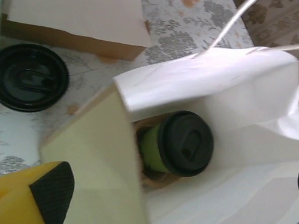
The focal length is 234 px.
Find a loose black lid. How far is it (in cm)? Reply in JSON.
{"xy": [26, 76], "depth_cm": 30.9}
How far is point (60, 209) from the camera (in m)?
0.087
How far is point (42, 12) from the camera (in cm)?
31.3
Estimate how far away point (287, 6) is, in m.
0.698
